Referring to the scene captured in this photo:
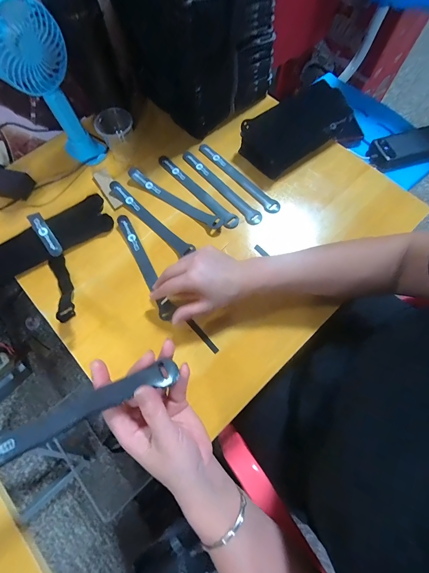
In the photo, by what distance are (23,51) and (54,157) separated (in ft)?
0.60

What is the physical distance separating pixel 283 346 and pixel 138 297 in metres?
0.23

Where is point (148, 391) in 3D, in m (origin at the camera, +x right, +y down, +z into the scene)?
(-0.057, 0.091, 0.230)

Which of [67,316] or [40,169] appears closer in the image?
[67,316]

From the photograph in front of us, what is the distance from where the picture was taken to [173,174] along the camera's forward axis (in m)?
0.50

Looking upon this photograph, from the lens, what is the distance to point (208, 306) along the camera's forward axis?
0.35 metres

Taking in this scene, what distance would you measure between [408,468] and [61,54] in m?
0.76

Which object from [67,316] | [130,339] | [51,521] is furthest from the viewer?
[51,521]

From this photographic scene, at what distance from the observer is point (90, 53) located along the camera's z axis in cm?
42.8

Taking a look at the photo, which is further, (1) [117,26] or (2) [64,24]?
(1) [117,26]

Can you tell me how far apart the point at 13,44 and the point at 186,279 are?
400mm

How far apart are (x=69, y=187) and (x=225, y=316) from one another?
14.95 inches

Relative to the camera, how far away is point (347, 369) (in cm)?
37.1

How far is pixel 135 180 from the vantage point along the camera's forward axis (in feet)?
1.61

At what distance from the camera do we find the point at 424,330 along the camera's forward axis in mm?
327

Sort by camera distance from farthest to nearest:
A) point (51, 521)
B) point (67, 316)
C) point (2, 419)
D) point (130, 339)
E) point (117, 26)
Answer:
point (2, 419) > point (51, 521) > point (117, 26) > point (130, 339) > point (67, 316)

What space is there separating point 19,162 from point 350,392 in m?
0.71

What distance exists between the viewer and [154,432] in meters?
0.23

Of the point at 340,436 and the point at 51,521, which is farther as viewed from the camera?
the point at 51,521

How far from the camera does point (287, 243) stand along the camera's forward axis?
1.514 ft

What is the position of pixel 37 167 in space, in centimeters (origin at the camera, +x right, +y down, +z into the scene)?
(-35.3, -23.7, 52.9)

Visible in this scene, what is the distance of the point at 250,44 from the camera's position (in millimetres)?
501

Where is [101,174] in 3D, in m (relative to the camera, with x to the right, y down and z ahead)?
(-0.212, -0.210, 0.499)
